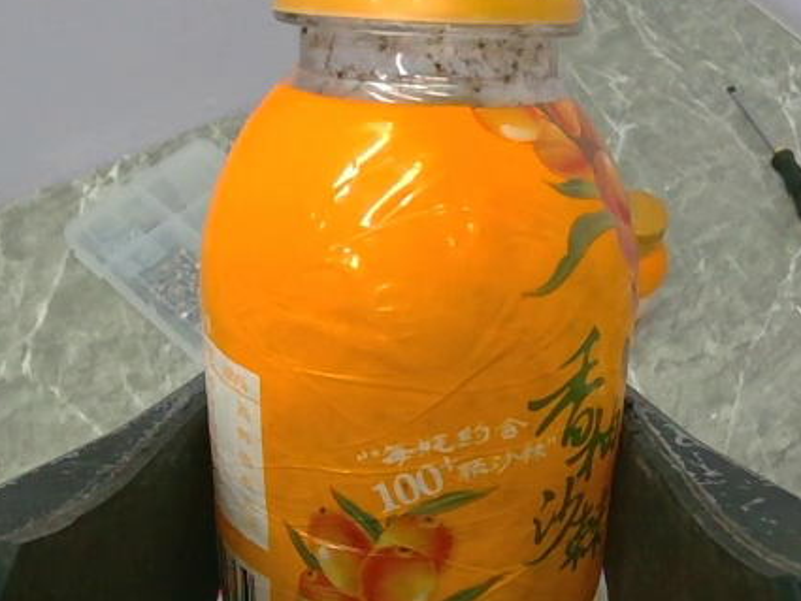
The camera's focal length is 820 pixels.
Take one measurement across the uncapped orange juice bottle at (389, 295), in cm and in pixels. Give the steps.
Actual size ≈ 5.7 cm
Endpoints: (203, 257), (629, 345)
Size in the image = √((629 - 203)² + (345 - 257)²) = 435 px
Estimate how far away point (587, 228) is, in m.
0.10
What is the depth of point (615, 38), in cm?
82.6
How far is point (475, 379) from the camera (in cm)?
9.5
